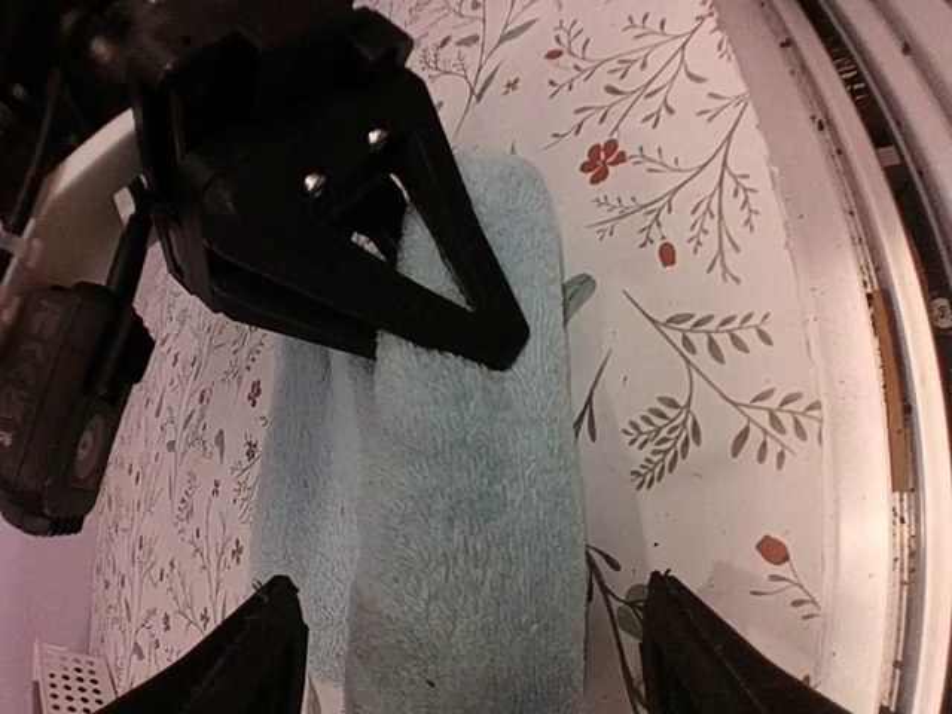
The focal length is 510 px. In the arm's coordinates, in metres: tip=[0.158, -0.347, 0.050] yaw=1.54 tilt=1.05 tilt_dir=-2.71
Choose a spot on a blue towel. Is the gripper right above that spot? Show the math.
Blue towel: at (418, 512)
Spot straight below the gripper: (488, 604)
Offset right in the picture ≈ -0.011 m
Offset up in the picture ≈ 0.020 m
Picture right, in the arm's axes = (cos(yaw), sin(yaw)) = (cos(1.54), sin(1.54)) = (0.031, 1.000)
Picture up, in the arm's axes = (-sin(yaw), cos(yaw)) = (-1.000, 0.031)
Move = offset right × picture right + offset up × picture up = -0.011 × (0.031, 1.000) + 0.020 × (-1.000, 0.031) = (-0.020, -0.010) m
Target = tip + move = (0.158, -0.347) + (-0.020, -0.010) = (0.138, -0.357) m
Length of the move = √((-0.020)² + (-0.010)²) = 0.022 m
Lined up (within 0.02 m)? 0.022 ≥ 0.02, so no
